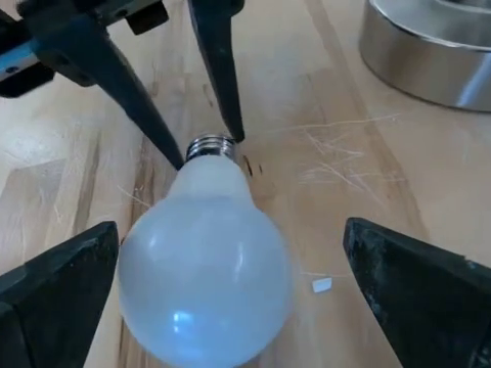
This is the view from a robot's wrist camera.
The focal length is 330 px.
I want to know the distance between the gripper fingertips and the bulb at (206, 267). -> 1.7 cm.
